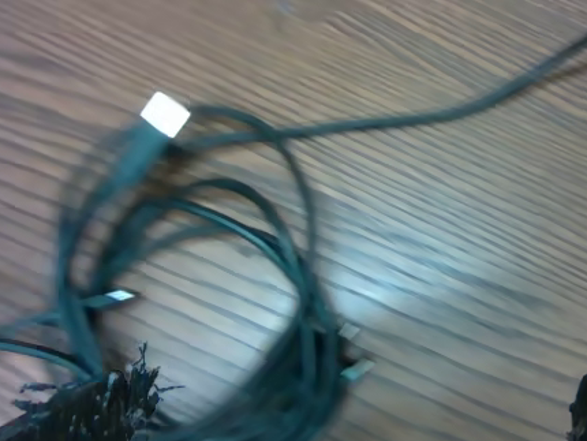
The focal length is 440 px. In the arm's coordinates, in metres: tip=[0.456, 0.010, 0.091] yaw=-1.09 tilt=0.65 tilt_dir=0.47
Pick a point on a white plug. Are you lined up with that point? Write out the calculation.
White plug: pixel (163, 115)
Going straight down, the gripper lands at: (359, 363)
Error right in the image: about -0.098 m
Error up in the image: about 0.118 m
Image right, in the arm's axes = (cos(yaw), sin(yaw)) = (cos(-1.09), sin(-1.09)) = (0.462, -0.887)
Image up, in the arm's axes = (-sin(yaw), cos(yaw)) = (0.887, 0.462)
Move = error right * image right + error up * image up = -0.098 * (0.462, -0.887) + 0.118 * (0.887, 0.462) = (0.059, 0.141) m
New position = tip + move = (0.456, 0.010) + (0.059, 0.141) = (0.515, 0.151) m
Length of the move = sqrt(0.059^2 + 0.141^2) = 0.153 m
Lined up (within 0.02 m)? 0.153 >= 0.02, so no
